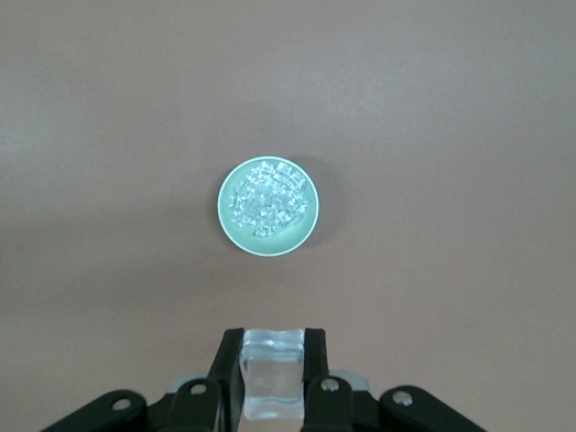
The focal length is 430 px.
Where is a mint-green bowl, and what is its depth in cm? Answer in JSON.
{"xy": [281, 244], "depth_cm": 59.5}
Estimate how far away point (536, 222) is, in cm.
63.5
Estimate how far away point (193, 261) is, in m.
0.629
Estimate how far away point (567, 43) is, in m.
0.603
